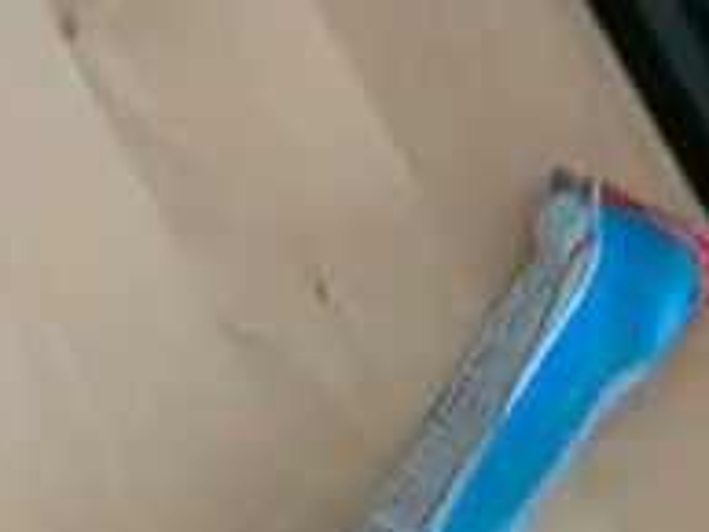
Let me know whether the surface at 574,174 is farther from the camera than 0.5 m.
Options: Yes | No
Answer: No
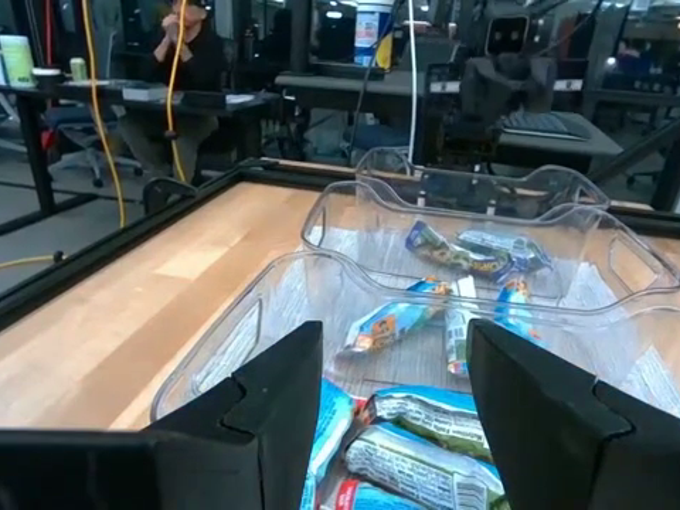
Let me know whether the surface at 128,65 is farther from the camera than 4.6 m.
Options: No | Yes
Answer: No
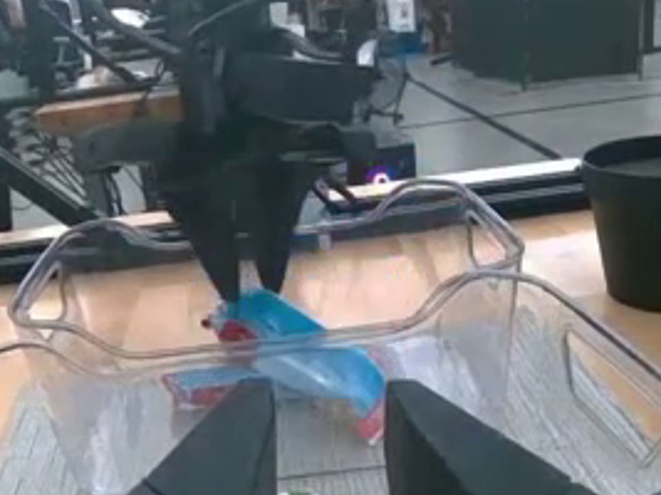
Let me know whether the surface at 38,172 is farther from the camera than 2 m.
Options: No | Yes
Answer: No
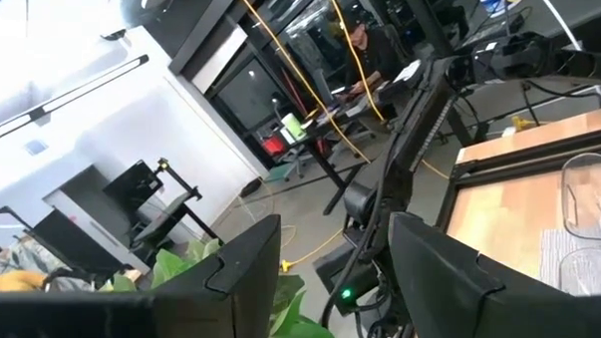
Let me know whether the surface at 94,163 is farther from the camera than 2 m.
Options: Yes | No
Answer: Yes
